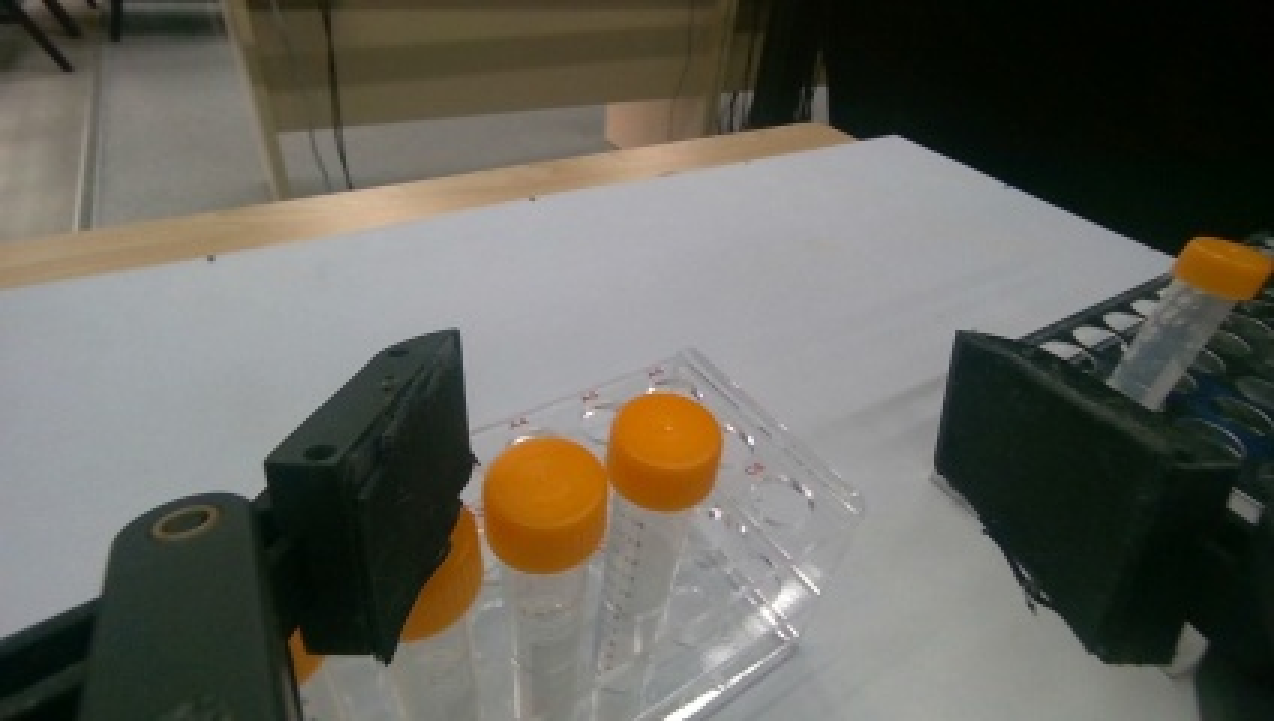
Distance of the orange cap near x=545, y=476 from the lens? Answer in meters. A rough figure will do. 0.11 m.
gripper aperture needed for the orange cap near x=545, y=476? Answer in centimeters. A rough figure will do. My estimate is 2 cm.
